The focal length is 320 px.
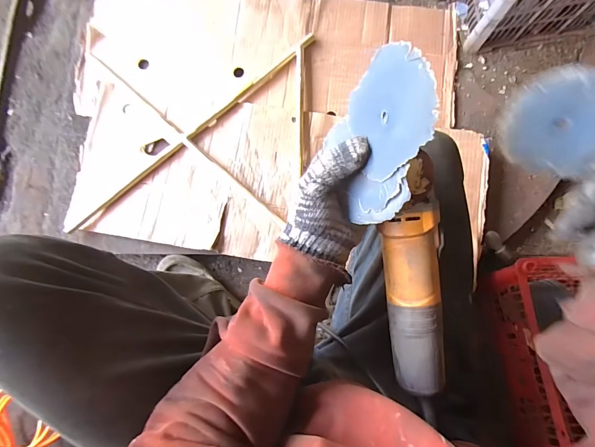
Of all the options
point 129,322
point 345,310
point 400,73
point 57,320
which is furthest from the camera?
point 345,310

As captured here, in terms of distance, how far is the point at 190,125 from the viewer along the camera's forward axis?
2.250 ft

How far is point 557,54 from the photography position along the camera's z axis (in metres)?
0.698

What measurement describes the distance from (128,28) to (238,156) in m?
0.392

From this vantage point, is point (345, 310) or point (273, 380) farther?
point (345, 310)

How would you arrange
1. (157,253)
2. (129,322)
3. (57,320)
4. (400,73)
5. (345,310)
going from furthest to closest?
(157,253), (345,310), (129,322), (57,320), (400,73)

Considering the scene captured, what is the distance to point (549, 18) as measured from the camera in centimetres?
65.1

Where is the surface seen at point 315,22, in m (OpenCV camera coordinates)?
(0.040, -0.443, 0.708)

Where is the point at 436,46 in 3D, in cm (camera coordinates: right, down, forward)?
(30.6, -38.9, 70.6)

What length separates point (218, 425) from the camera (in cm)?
27.5

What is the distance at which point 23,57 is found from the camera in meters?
0.741

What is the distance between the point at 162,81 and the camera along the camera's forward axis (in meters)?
0.709

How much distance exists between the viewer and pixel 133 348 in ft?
1.071

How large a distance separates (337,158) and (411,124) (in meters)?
0.072

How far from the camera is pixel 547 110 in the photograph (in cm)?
29.7

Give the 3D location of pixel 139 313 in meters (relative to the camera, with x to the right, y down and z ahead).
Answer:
(-0.164, 0.093, 0.332)

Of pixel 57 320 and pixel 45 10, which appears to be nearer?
pixel 57 320

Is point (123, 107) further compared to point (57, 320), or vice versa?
point (123, 107)

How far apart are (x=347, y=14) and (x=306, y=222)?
0.620 m

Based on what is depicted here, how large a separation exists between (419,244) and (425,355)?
0.120 m

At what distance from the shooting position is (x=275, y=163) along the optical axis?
0.684 metres

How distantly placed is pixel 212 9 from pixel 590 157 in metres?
0.762

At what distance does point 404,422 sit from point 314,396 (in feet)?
0.301
